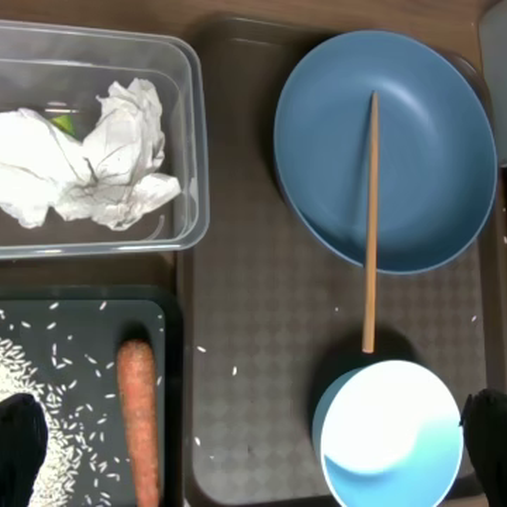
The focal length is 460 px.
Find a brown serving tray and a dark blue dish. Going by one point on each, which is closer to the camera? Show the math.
Brown serving tray: at (271, 293), depth ≈ 38.2 cm
Dark blue dish: at (437, 142), depth ≈ 42.6 cm
Compare the depths: 38.2 < 42.6
Closer to the camera: brown serving tray
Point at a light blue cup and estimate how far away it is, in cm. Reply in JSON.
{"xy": [386, 416], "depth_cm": 39.1}
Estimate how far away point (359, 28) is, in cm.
43.4
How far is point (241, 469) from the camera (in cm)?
36.1
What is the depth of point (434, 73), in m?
0.404
